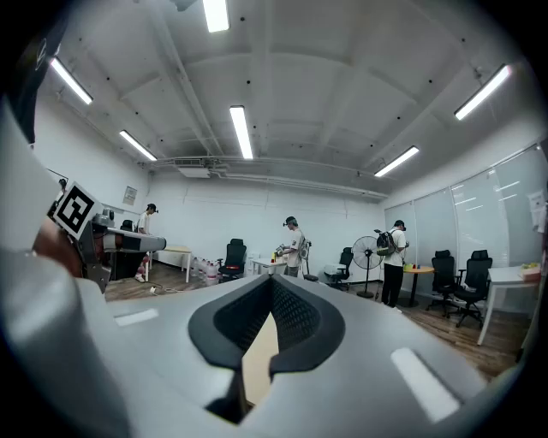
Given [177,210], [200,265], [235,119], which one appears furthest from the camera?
[177,210]

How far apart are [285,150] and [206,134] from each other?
2.25 metres

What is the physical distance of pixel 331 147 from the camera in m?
3.14

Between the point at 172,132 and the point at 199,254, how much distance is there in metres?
3.49

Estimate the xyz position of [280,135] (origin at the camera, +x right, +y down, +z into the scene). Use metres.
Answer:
(0.188, -2.053, 3.080)

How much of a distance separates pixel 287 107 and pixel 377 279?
5.58 m

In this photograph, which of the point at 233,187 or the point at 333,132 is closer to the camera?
the point at 333,132

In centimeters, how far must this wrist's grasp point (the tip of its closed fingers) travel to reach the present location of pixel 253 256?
328.1

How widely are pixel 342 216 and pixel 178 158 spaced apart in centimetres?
505.9

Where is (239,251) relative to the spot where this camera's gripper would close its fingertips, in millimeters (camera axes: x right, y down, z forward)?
(-872, 938, 3103)

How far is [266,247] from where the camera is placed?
3.48 m

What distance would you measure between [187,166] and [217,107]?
1.87 meters

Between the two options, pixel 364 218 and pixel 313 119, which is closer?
pixel 313 119

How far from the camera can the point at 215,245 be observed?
11.305 feet

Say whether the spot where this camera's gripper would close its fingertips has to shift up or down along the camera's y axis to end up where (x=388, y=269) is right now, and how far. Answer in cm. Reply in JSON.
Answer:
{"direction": "down", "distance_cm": 100.5}

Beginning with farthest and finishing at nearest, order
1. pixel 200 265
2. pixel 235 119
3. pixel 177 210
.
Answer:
pixel 177 210 > pixel 200 265 > pixel 235 119

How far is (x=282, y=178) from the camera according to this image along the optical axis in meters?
3.27

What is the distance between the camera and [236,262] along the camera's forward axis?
3.12 metres

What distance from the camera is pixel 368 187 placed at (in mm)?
3751

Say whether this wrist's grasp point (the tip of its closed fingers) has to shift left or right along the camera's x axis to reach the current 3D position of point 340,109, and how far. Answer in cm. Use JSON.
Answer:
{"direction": "right", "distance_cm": 132.3}

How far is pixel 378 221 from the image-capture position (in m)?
3.68

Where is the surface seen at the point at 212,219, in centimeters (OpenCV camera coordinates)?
(-178.9, 16.8, 361.1)

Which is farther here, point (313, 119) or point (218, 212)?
point (218, 212)

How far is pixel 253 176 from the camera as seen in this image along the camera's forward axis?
3.30 m

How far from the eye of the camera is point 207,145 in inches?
119.87

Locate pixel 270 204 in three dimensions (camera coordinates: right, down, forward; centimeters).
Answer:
(-9.1, -26.2, 375.8)

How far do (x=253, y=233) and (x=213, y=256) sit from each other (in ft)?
4.39
